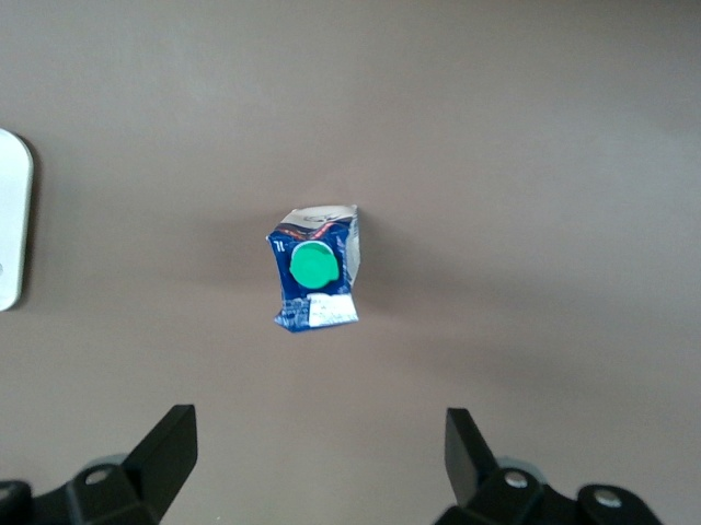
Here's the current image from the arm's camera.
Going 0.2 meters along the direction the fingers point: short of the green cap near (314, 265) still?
no
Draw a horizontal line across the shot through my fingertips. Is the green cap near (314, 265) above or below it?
above
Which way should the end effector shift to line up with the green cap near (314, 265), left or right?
left
